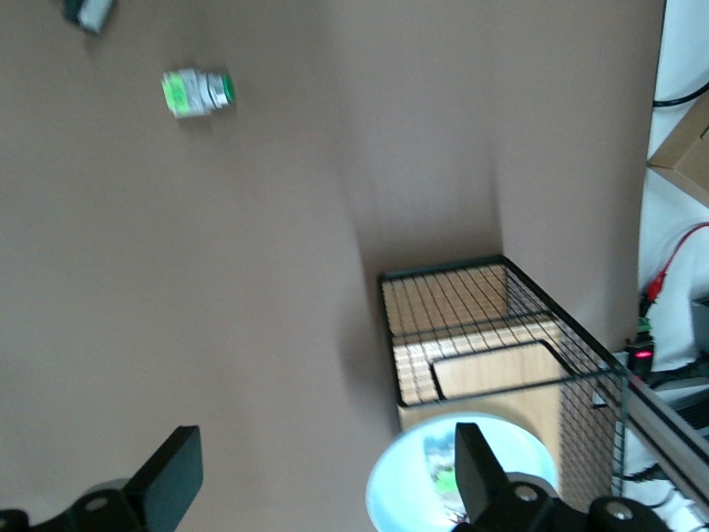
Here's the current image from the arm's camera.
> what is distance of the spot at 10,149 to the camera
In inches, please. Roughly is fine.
18 inches
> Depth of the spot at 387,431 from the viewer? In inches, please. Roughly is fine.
24 inches
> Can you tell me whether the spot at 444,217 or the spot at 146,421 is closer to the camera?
the spot at 444,217
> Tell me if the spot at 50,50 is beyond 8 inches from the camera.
yep
